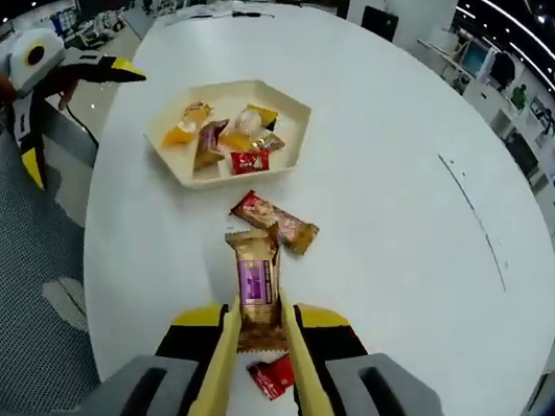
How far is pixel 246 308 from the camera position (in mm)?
119

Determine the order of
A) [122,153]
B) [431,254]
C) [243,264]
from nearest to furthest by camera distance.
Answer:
[243,264] < [431,254] < [122,153]

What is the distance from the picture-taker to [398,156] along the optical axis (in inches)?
12.14

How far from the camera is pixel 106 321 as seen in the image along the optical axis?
152 mm

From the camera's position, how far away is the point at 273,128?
0.947 feet

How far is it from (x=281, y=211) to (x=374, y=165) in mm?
164

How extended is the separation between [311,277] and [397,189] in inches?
6.88

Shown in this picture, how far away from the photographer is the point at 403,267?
0.22 m

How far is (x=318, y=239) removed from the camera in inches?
8.85

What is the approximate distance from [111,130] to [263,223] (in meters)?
0.32

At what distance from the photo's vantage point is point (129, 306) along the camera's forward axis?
0.545ft

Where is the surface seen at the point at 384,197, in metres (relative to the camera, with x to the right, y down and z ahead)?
(0.138, -0.014, 0.263)

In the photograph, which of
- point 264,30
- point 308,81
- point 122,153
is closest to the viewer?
point 122,153

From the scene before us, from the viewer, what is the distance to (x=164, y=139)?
257 millimetres

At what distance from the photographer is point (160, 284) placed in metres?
0.18

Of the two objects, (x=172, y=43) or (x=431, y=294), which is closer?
(x=431, y=294)

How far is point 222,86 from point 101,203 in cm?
24.8

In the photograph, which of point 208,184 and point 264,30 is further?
point 264,30

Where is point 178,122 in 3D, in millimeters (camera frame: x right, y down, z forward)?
(-142, -124, 281)

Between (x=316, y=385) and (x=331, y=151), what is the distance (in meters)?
0.28

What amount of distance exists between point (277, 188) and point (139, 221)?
0.16m

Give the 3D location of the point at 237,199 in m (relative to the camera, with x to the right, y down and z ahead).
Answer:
(-0.043, -0.010, 0.239)

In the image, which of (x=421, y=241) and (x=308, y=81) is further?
(x=308, y=81)
